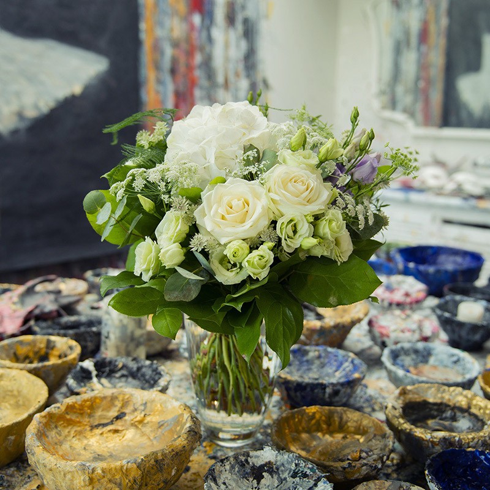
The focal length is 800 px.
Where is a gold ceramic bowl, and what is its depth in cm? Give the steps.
Position in the image: (335, 441)
Endpoints: (274, 424), (389, 454)
Apparent size = sqrt((389 - 274)^2 + (454 - 424)^2) = 119 px
True size ≈ 16.1 cm
Distance from the camera = focal length * true size / apparent size = 800 * 16.1 / 119 = 108.2 cm
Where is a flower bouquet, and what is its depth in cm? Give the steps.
Position in the image: (242, 239)
Endpoints: (201, 415), (301, 109)
Apparent size = sqrt((301 - 201)^2 + (415 - 109)^2) = 322 px
True size ≈ 39.7 cm
Distance from the camera = focal length * true size / apparent size = 800 * 39.7 / 322 = 98.6 cm
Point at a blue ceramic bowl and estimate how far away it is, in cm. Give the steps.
Position in the image: (429, 365)
Endpoints: (381, 360), (479, 370)
Apparent size = sqrt((479 - 381)^2 + (370 - 360)^2) = 99 px
True size ≈ 16.1 cm
Distance from the camera = focal length * true size / apparent size = 800 * 16.1 / 99 = 130.1 cm
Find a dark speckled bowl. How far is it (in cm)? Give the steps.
Position in the image: (438, 266)
Endpoints: (394, 261), (481, 268)
Apparent size = sqrt((481 - 394)^2 + (268 - 261)^2) = 87 px
True size ≈ 20.4 cm
Distance from the camera = focal length * true size / apparent size = 800 * 20.4 / 87 = 187.6 cm
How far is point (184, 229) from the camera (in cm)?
95.7
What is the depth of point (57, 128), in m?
2.554
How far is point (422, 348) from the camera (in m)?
1.332
